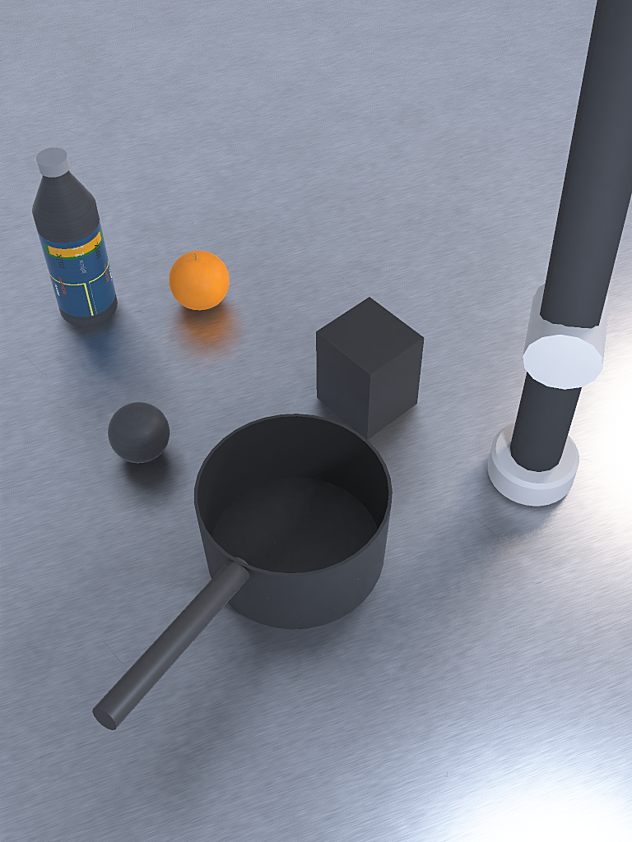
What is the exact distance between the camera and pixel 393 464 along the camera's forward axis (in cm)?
102.2

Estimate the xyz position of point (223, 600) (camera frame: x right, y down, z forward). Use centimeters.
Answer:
(-7.3, 14.3, 82.1)

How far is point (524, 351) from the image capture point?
844 mm

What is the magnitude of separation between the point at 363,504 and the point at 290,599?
15.5 cm

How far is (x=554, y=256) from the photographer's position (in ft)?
2.588

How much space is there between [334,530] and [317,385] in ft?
0.549

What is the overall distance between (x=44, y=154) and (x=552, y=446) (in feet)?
1.842

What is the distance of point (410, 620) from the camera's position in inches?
35.98

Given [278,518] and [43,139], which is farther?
[43,139]

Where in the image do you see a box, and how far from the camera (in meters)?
(368, 367), 0.969 meters

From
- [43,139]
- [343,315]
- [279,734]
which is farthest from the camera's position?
[43,139]

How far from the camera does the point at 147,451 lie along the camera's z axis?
99.0 cm

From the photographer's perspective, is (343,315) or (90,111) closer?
(343,315)

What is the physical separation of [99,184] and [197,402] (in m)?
0.388

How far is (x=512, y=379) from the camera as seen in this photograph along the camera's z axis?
3.579 feet

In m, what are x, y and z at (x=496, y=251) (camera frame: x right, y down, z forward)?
(0.212, -0.200, 1.217)

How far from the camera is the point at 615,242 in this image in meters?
0.762

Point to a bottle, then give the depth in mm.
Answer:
(72, 242), 1052 mm

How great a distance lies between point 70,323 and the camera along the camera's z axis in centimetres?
114.7
